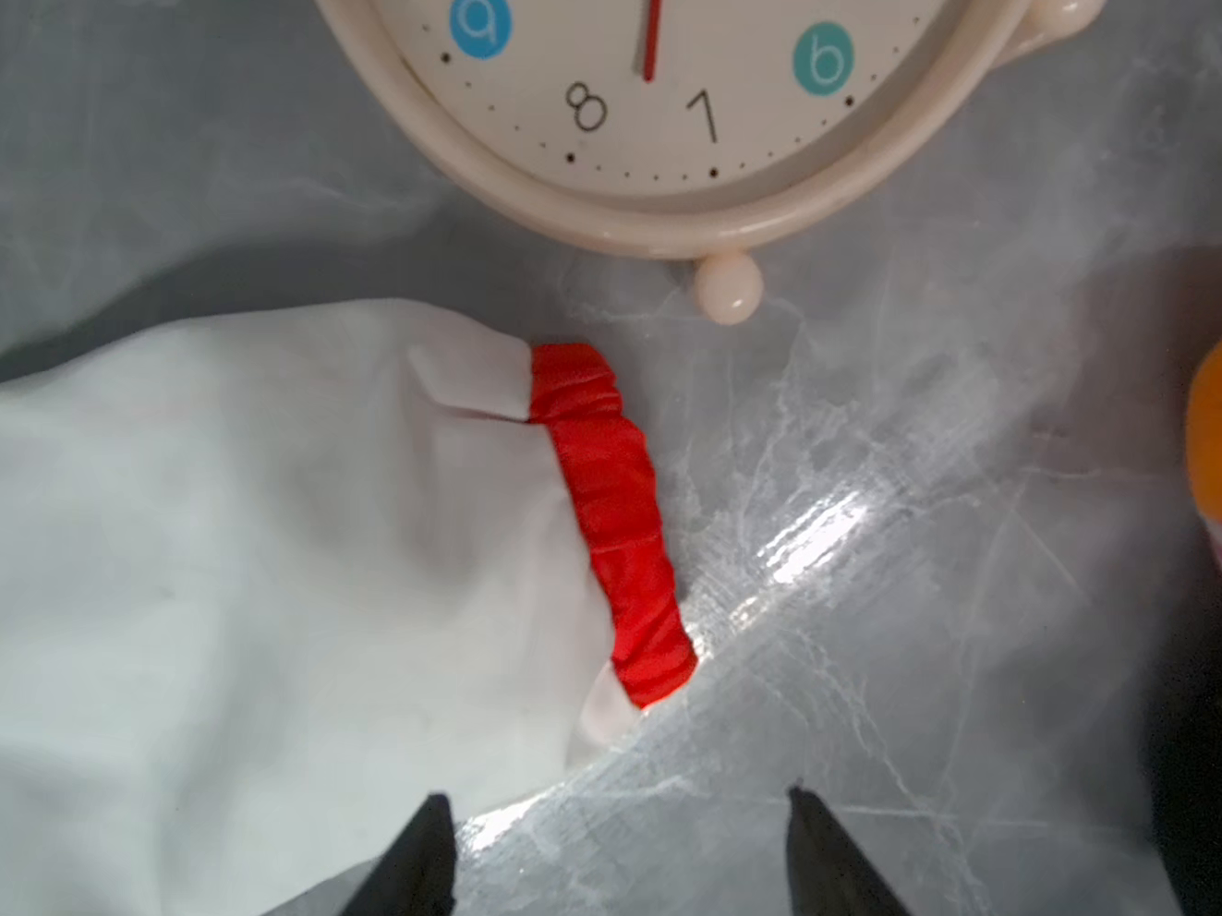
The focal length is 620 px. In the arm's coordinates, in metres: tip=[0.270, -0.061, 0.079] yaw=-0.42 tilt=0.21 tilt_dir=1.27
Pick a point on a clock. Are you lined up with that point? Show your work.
Clock: pixel (696, 80)
Where the gripper would land: (599, 665)
Error right in the picture ~ 0.015 m
Error up in the picture ~ 0.108 m
Picture right, in the arm's axes = (cos(yaw), sin(yaw)) = (cos(-0.42), sin(-0.42)) = (0.913, -0.408)
Picture up, in the arm's axes = (-sin(yaw), cos(yaw)) = (0.408, 0.913)
Move = error right * picture right + error up * picture up = 0.015 * (0.913, -0.408) + 0.108 * (0.408, 0.913) = (0.058, 0.092) m
Target = tip + move = (0.270, -0.061) + (0.058, 0.092) = (0.328, 0.031) m
Distance to move = sqrt(0.058**2 + 0.092**2) = 0.109 m
Lined up (within 0.02 m)? 0.109 >= 0.02, so no
